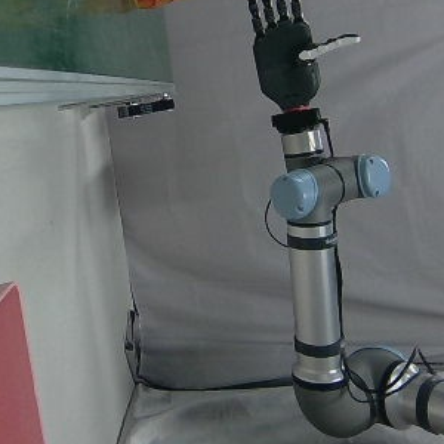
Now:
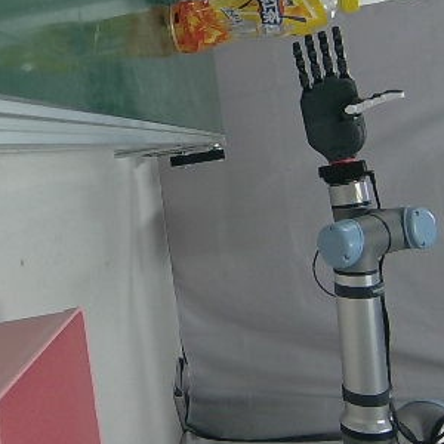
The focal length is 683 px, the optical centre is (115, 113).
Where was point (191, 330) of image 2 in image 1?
[142, 282]
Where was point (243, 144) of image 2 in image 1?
[194, 92]
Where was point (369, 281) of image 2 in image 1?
[322, 232]
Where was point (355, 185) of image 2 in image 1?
[309, 134]
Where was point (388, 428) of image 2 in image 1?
[340, 377]
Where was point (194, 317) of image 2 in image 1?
[145, 269]
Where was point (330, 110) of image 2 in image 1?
[284, 56]
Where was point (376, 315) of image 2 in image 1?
[329, 267]
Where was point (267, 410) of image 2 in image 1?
[219, 359]
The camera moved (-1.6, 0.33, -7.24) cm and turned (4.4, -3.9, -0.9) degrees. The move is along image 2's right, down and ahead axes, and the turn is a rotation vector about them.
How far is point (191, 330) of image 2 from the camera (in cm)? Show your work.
In image 1: (142, 282)
Lens distortion: small
Corrected for the turn = (142, 282) rotated by (-4.4, 3.9, 0.9) degrees = (187, 341)
Disparity in y = 341 − 330 = 11 px
Pixels from centre = 341 − 113 = 228 px
Depth = (focal length × move down − pixels from centre × move ahead) ÷ disparity = (683 × 0.33 − 228 × (-7.24)) ÷ 11 = (225.39 − (-1650.72)) ÷ 11 = 1876.11 ÷ 11 = 170.6 cm
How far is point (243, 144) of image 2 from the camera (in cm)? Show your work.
In image 1: (194, 92)
Lens distortion: small
Corrected for the turn = (194, 92) rotated by (-4.4, 3.9, 0.9) degrees = (242, 146)
Disparity in y = 146 − 144 = 2 px, too small to triangulate
Depth ≈ 167.6 cm
